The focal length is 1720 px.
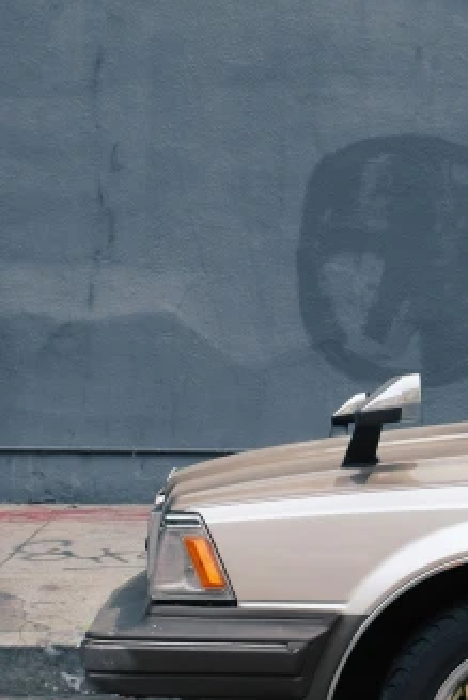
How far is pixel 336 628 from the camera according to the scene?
419 cm

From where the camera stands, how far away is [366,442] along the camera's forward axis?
177 inches

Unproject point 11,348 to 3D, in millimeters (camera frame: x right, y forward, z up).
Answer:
(-1301, 10250, 10)

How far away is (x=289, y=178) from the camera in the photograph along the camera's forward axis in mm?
10175

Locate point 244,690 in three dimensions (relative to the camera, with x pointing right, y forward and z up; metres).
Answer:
(0.03, 4.22, -0.82)

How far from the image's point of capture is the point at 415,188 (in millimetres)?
10127

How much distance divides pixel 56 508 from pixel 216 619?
5.93 m

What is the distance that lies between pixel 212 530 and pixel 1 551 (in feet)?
14.7

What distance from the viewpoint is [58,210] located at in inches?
403

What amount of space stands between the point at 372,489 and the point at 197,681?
2.06 ft

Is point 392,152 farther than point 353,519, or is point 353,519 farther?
point 392,152

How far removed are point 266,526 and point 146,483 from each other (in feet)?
19.7

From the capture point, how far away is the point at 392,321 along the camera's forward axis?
10.2 metres

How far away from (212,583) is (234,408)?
5925 millimetres

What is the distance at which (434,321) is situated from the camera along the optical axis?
399 inches

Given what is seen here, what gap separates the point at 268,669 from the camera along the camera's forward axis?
4.20m

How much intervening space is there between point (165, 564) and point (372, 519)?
0.54 metres

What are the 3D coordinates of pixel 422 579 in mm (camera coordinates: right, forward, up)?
(454, 4167, -553)

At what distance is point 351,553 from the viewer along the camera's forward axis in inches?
166
